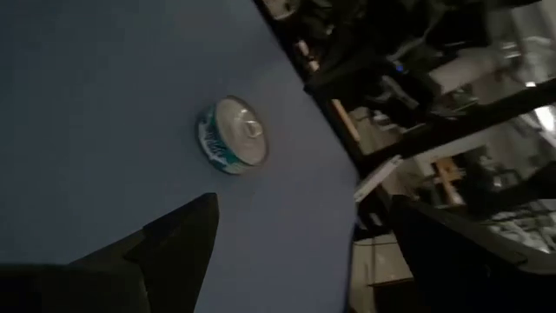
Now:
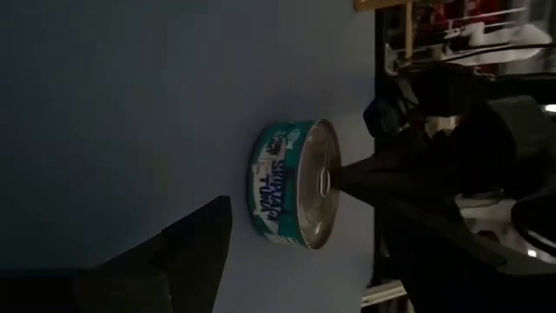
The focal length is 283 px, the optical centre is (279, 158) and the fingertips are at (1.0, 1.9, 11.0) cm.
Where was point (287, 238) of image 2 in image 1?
[234, 164]
